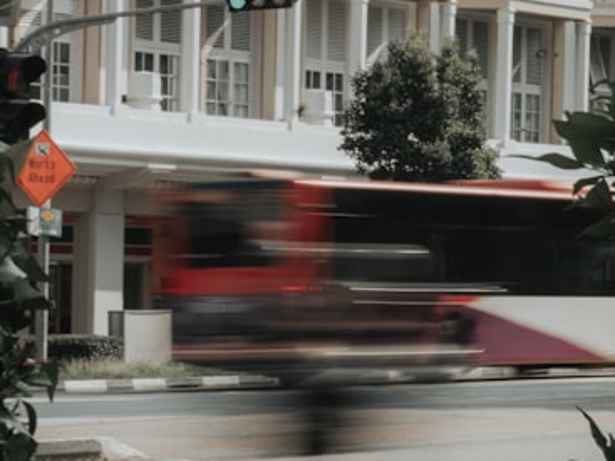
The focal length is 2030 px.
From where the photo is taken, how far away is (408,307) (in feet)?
84.7

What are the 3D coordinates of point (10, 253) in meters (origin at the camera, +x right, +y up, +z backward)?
(-0.39, -0.03, -2.65)

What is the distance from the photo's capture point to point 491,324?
28995 mm

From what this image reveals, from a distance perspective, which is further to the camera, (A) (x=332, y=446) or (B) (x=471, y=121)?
(B) (x=471, y=121)

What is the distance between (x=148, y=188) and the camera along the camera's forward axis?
42609 millimetres

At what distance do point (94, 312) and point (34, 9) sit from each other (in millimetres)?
6613

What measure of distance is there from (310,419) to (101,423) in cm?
250

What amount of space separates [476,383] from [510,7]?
2059 centimetres

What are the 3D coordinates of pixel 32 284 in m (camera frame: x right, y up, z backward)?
(-0.36, -0.07, -2.68)

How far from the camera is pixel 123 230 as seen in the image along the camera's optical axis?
42.7m

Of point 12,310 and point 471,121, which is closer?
point 12,310

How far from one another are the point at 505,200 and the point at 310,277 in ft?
18.7

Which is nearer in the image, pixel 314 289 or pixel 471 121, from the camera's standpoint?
pixel 314 289

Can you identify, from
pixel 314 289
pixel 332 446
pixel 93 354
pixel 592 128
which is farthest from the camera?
pixel 93 354

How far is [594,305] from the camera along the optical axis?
3046cm

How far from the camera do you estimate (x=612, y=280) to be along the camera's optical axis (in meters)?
30.7

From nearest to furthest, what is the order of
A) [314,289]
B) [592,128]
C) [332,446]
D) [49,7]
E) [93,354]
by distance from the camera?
1. [592,128]
2. [332,446]
3. [314,289]
4. [49,7]
5. [93,354]

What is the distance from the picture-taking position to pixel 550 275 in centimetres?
2973

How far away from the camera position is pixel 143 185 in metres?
42.3

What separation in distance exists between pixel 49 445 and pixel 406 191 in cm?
1064

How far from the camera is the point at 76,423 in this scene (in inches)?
829

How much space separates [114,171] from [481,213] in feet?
48.5

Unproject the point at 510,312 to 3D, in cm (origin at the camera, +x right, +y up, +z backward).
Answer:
(292, -118, -2921)
